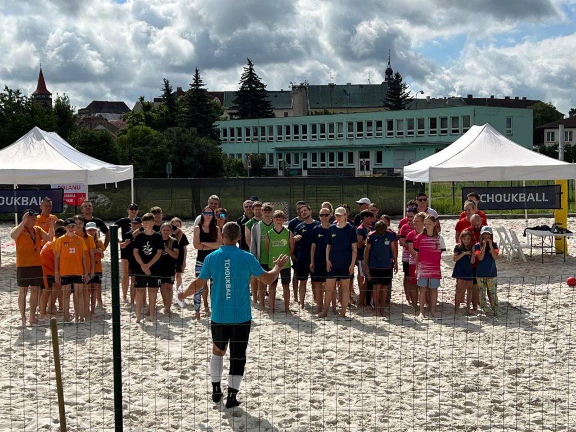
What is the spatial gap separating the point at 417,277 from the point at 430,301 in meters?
0.40

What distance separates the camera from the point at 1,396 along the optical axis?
6.48m

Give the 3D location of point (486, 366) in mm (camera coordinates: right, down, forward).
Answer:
(2098, 1588, 7320)

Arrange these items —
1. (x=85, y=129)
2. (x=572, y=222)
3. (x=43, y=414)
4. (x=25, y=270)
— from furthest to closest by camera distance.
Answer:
(x=85, y=129)
(x=572, y=222)
(x=25, y=270)
(x=43, y=414)

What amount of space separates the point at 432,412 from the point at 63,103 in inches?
2159

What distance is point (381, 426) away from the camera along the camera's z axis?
579cm

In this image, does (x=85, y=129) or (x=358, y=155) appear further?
(x=358, y=155)

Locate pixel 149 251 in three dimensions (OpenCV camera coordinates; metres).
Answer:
(-1.84, 0.47, 9.21)

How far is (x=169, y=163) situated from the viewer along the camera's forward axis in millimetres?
35875

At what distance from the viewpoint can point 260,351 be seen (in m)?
7.87

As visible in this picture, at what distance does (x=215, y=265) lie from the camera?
6.09 meters

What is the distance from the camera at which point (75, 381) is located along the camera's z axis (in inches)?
270

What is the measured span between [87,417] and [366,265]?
4.83 m

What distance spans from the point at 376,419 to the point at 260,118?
6484 centimetres

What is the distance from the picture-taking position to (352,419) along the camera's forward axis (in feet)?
19.4

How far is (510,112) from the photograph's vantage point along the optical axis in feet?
187

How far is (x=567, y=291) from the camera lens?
1110cm

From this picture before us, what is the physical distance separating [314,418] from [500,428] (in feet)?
5.05

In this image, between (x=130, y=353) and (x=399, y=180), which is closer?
(x=130, y=353)

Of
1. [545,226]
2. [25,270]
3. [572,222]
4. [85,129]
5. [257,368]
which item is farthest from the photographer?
[85,129]

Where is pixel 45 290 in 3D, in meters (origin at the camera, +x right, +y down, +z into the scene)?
(-3.26, 1.00, 9.31)

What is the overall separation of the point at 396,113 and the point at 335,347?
54108mm
